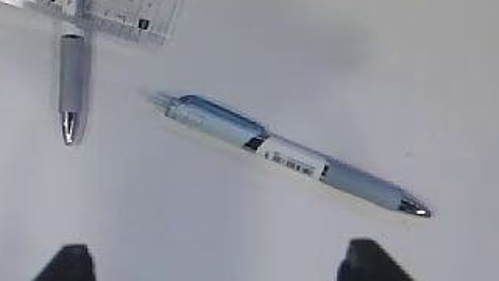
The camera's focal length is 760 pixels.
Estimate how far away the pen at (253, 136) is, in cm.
37.4
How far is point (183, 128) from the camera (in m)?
0.386
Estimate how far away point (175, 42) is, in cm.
39.6
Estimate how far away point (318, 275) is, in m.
0.371
